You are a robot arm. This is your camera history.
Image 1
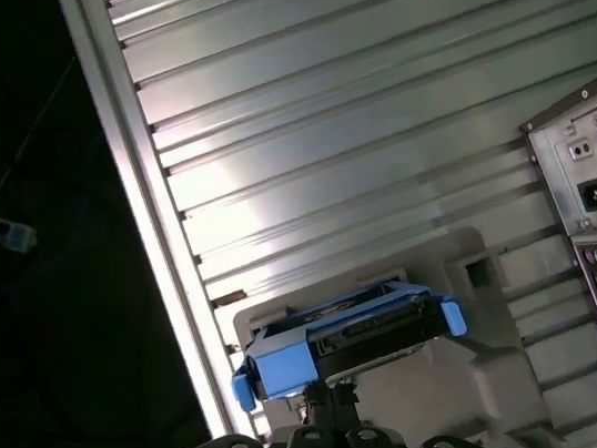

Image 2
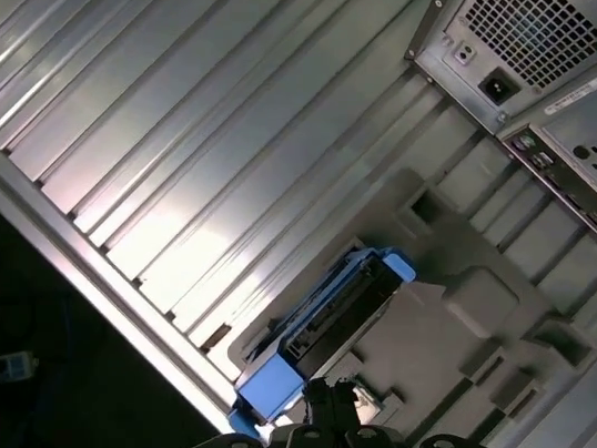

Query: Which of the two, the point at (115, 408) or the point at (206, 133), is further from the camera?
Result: the point at (115, 408)
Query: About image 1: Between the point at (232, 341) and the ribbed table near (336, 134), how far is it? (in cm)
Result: 19.5 cm
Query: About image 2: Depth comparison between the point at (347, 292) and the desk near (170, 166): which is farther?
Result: the desk near (170, 166)
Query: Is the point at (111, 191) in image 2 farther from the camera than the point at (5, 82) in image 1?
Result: no
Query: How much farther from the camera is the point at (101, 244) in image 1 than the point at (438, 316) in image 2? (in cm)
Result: 83.0 cm
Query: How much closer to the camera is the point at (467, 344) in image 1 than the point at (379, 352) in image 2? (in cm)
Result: 9.2 cm
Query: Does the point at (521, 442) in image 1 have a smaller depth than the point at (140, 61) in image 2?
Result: yes
